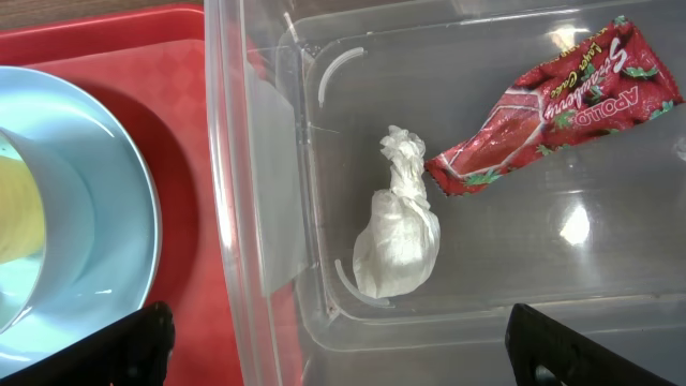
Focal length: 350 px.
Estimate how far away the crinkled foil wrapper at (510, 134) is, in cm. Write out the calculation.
Real span: about 13.3 cm
Edges: (431, 176), (656, 57)
Span in the image = sqrt((656 - 431)^2 + (176 - 57)^2) = 255 px
Depth = focal length * real span / span in the image = 350 * 13.3 / 255 = 18.3 cm
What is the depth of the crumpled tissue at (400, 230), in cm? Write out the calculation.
Real span: about 8.0 cm
Edges: (384, 297), (423, 142)
Span in the image = sqrt((423 - 384)^2 + (297 - 142)^2) = 160 px
Depth = focal length * real span / span in the image = 350 * 8.0 / 160 = 17.5 cm
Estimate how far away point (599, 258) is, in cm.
19.3
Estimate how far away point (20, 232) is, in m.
0.173
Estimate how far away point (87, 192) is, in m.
0.205
